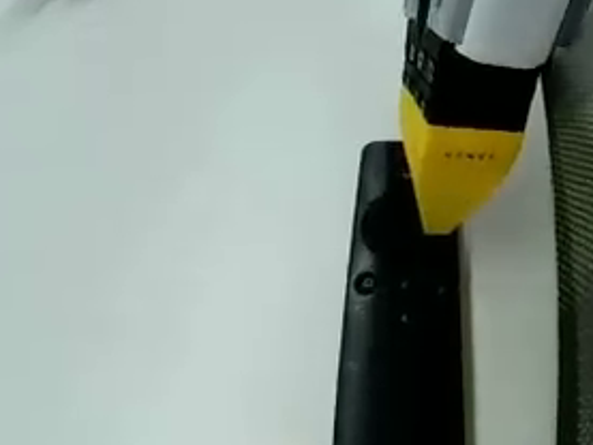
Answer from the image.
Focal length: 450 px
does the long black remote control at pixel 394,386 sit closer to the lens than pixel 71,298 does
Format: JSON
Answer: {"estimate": true}
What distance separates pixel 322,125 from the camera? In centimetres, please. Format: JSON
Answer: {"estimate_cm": 21.7}
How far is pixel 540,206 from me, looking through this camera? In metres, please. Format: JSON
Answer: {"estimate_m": 0.160}
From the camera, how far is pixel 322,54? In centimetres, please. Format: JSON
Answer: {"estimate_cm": 25.6}
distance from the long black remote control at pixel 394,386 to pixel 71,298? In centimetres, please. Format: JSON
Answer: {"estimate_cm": 14.8}
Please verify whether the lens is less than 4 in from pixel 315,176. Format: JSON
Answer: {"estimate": false}
